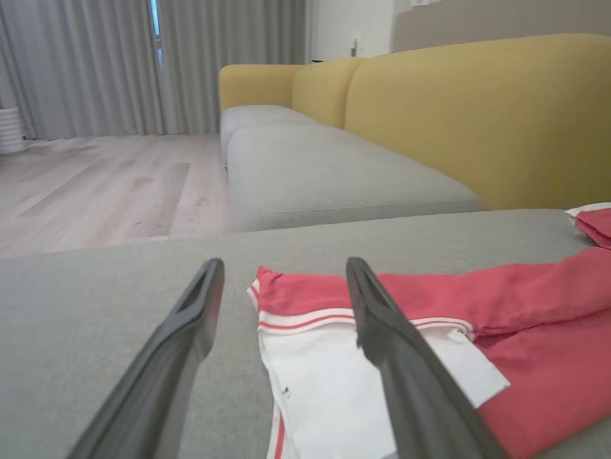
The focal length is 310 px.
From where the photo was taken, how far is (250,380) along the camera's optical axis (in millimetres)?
208

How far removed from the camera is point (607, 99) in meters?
0.63

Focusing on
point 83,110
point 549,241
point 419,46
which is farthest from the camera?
point 83,110

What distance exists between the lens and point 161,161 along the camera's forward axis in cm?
223.1

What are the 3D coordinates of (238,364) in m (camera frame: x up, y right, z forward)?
(-0.099, -0.049, 0.220)

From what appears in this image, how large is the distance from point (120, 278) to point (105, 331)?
0.09 meters

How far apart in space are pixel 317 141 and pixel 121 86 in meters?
2.98

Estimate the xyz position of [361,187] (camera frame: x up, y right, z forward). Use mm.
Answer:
(93, 122, 698)

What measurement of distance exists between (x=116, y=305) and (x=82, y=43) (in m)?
3.72

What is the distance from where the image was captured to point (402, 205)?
0.67 m

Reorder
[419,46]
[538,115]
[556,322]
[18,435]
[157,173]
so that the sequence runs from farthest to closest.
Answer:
[157,173], [419,46], [538,115], [556,322], [18,435]

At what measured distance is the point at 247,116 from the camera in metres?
1.86

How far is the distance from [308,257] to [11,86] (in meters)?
4.01

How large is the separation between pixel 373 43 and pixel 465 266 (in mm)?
1959

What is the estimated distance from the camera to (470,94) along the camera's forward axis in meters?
0.82

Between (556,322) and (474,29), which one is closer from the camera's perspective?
(556,322)

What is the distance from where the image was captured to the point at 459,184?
786mm

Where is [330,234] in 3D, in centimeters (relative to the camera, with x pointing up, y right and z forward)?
(-0.8, 3.3, 42.6)

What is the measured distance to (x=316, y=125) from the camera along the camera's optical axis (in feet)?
4.87

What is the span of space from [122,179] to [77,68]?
1.99 meters

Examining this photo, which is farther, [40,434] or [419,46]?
[419,46]

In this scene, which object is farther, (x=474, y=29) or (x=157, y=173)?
(x=157, y=173)

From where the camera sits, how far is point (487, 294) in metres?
0.27
